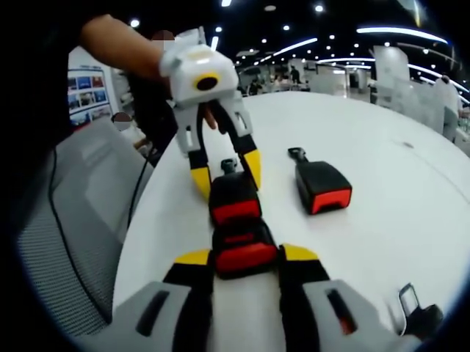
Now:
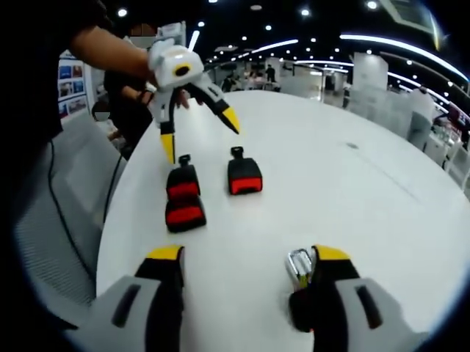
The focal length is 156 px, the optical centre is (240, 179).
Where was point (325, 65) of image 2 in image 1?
[347, 63]
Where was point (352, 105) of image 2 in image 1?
[380, 102]
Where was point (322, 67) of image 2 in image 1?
[344, 65]
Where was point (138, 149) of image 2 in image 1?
[167, 154]
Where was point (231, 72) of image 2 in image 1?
[256, 77]
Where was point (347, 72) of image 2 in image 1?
[370, 68]
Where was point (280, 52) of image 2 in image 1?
[301, 52]
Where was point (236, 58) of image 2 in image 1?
[258, 62]
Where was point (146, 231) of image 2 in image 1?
hidden
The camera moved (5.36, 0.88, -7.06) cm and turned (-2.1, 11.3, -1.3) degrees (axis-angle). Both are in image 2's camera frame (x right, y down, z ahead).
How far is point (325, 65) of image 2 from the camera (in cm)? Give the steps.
Match in image 1: (347, 63)
Lens distortion: too large to triangulate
Depth ≈ 363.8 cm
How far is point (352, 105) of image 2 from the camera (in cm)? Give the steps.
Match in image 1: (380, 102)
Lens distortion: too large to triangulate
Depth ≈ 174.5 cm
